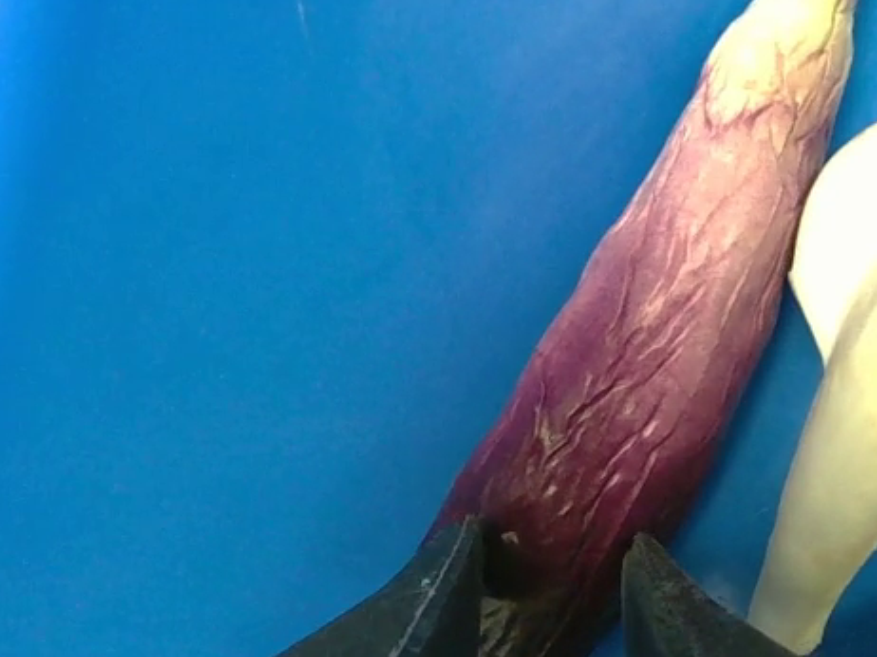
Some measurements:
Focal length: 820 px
The blue bin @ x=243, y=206 appears at a camera distance of 0.10 m.
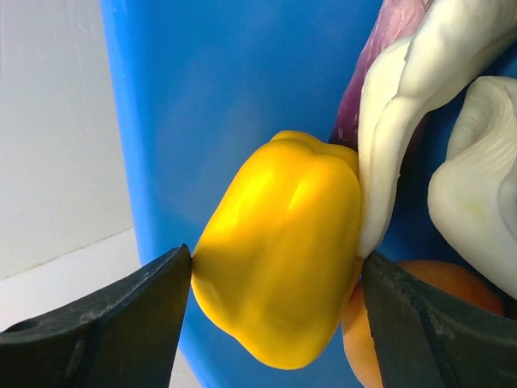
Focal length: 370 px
The blue bin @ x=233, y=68 appears at a camera distance of 0.13 m.
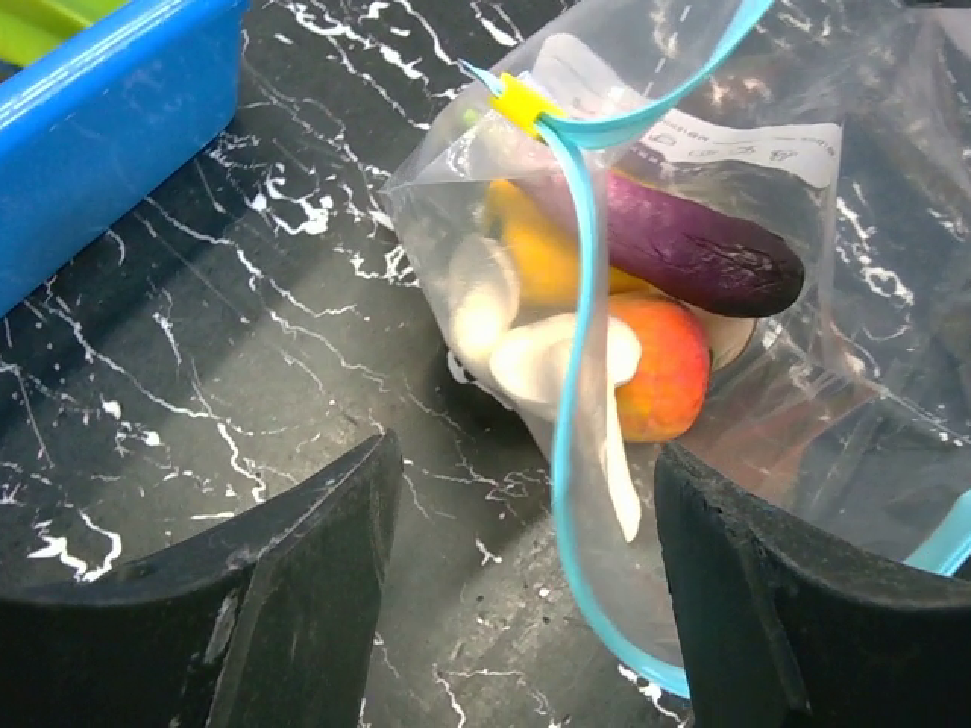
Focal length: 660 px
The blue plastic bin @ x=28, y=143 appears at a camera distance of 0.20 m.
